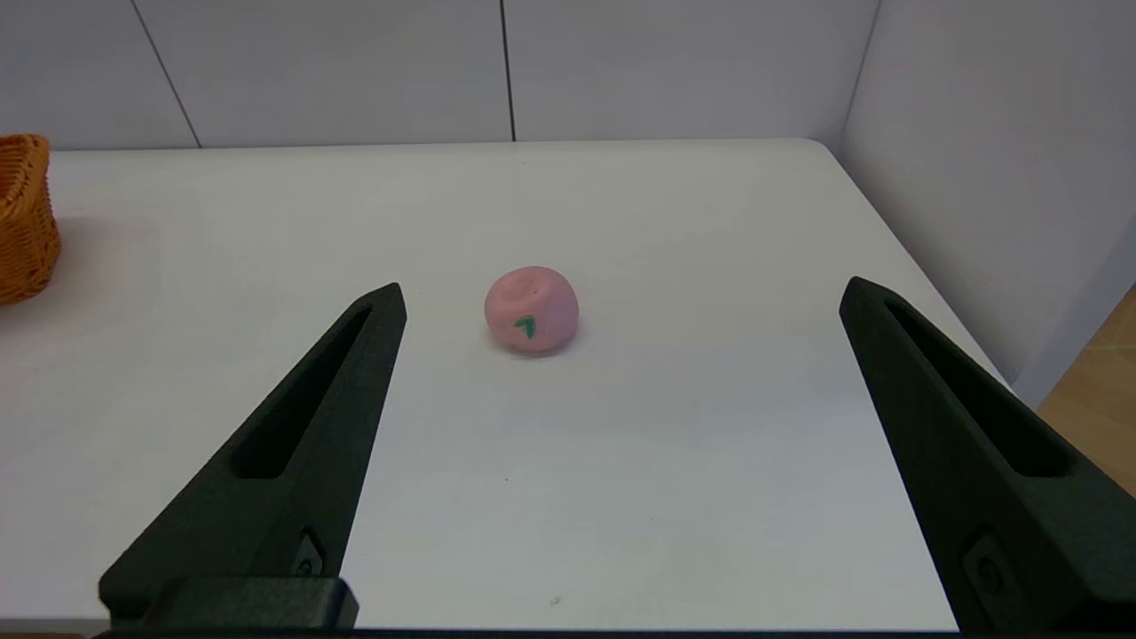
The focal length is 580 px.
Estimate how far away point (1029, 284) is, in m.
0.38
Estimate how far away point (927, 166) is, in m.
0.48
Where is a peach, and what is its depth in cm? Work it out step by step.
Pixel: (531, 311)
Endpoints: (484, 311), (579, 311)
Apparent size = 579 − 484 = 95 px
Real size ≈ 6.0 cm
Depth = focal length × real size ÷ apparent size = 580 × 6.0 ÷ 95 = 36.6 cm
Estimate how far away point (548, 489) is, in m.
0.29
